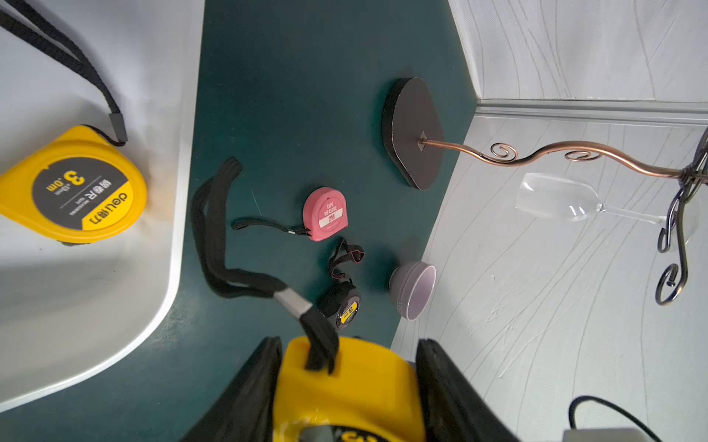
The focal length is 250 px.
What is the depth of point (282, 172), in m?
0.258
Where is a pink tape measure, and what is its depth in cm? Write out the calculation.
Location: (325, 214)
Edge pixels: (320, 187), (328, 237)
Size in pixels = √((328 − 320)² + (237 − 187)²) = 51 px
True size ≈ 5.8 cm
Depth = focal length × true size ÷ size in pixels = 250 × 5.8 ÷ 51 = 28.4 cm
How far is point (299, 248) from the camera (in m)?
0.303
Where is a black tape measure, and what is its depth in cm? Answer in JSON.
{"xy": [343, 305], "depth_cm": 35.3}
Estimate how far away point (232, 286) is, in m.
0.087
